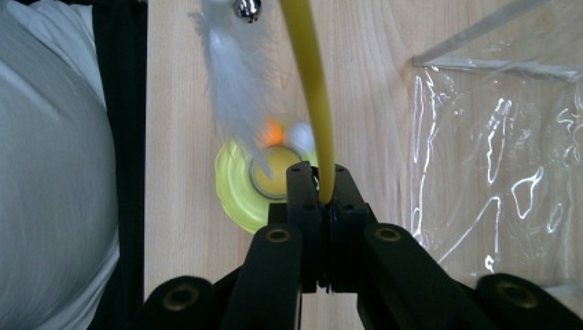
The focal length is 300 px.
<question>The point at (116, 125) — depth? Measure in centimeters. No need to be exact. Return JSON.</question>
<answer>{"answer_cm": 31}</answer>
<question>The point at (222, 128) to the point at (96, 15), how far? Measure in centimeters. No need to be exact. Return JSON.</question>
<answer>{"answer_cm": 22}</answer>
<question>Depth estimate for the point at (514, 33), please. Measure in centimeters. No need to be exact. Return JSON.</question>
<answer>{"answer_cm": 32}</answer>
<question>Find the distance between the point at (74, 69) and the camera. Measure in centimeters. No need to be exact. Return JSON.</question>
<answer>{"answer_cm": 31}</answer>
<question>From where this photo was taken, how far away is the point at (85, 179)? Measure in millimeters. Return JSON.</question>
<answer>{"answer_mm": 266}</answer>
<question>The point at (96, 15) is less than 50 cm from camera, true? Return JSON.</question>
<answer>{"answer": true}</answer>
